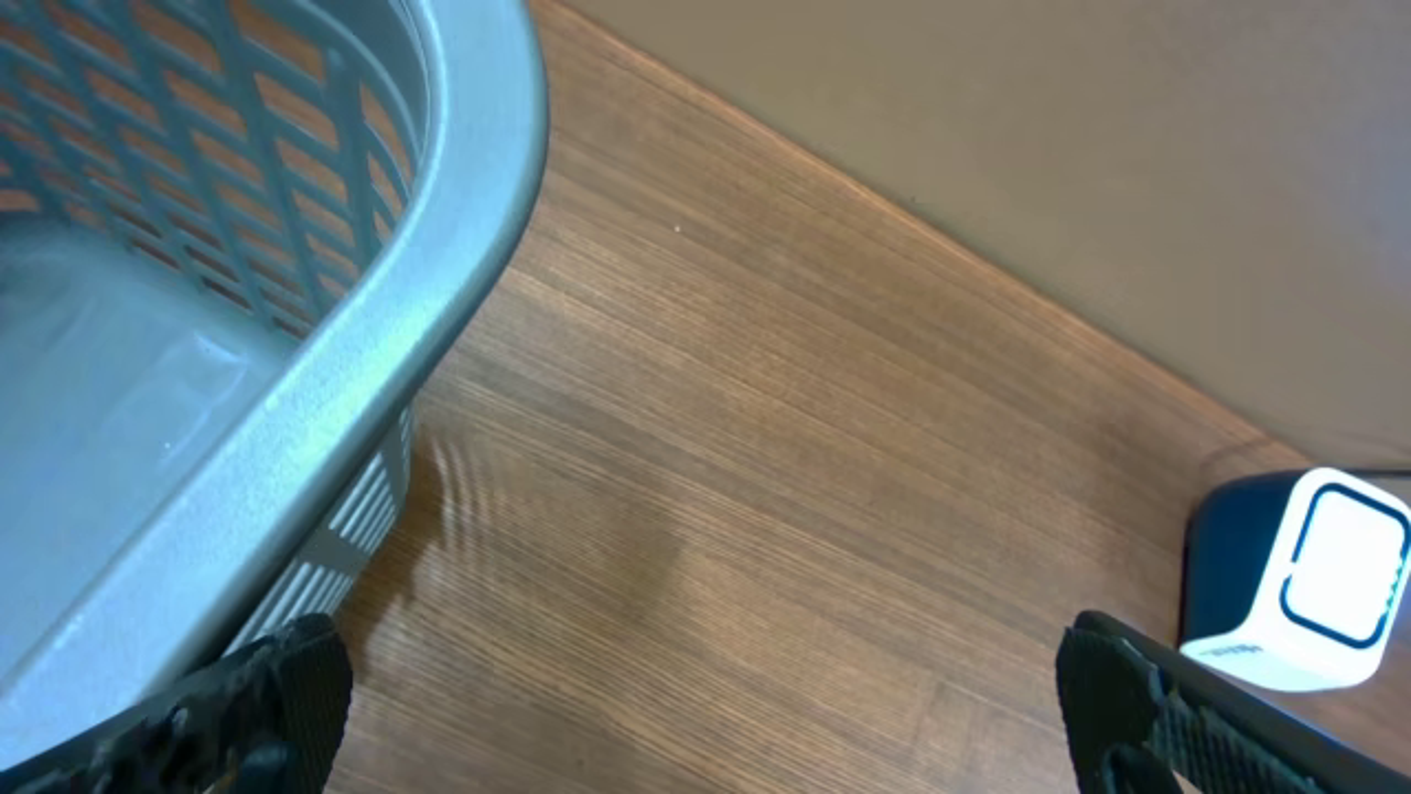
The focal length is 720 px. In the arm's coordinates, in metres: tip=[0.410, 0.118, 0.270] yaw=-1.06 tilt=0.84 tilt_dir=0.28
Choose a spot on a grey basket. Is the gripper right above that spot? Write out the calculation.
Grey basket: at (272, 153)
Where the gripper would land: (559, 659)
Error right in the image ≈ -0.107 m
Error up in the image ≈ 0.137 m
Image right, in the arm's axes = (cos(yaw), sin(yaw)) = (cos(-1.06), sin(-1.06)) = (0.489, -0.872)
Image up, in the arm's axes = (-sin(yaw), cos(yaw)) = (0.872, 0.489)
Move = error right · image right + error up · image up = -0.107 · (0.489, -0.872) + 0.137 · (0.872, 0.489) = (0.067, 0.160) m
Goal = tip + move = (0.410, 0.118) + (0.067, 0.160) = (0.477, 0.278) m
Distance to move = √(0.067² + 0.160²) = 0.173 m
Lined up (within 0.02 m)? 0.173 ≥ 0.02, so no
